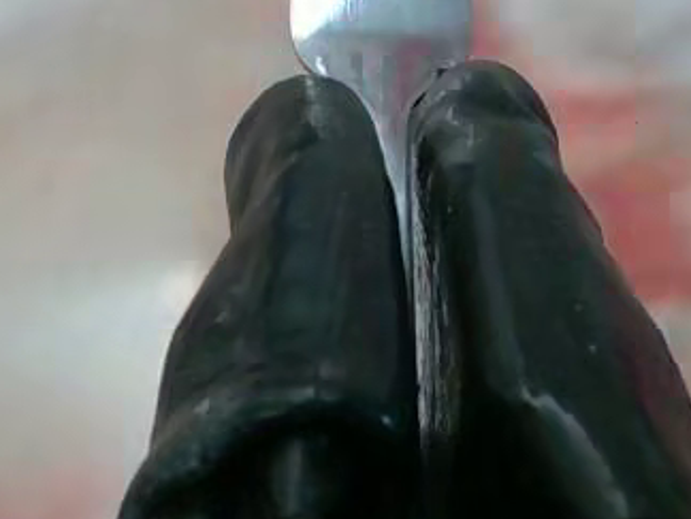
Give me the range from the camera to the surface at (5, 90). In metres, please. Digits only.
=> 0.23
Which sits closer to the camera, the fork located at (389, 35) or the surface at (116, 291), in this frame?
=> fork located at (389, 35)
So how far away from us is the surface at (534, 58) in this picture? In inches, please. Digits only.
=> 10
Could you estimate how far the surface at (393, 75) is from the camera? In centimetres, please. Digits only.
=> 11
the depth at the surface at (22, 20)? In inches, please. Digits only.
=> 10
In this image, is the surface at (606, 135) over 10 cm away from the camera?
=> Yes.
